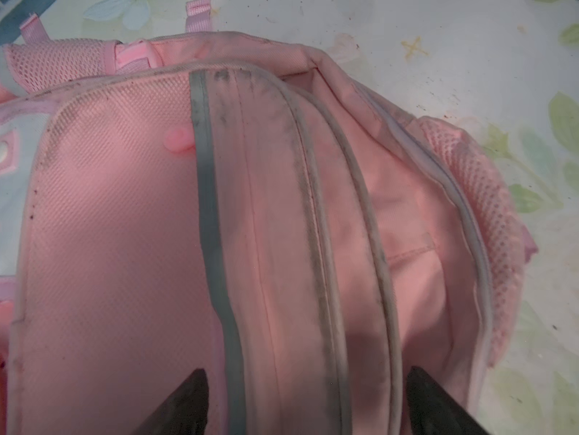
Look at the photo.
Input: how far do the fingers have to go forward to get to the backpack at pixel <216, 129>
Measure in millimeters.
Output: Around 67mm
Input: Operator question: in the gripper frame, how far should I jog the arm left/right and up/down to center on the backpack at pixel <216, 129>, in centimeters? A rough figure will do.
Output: Left: 4cm, up: 8cm
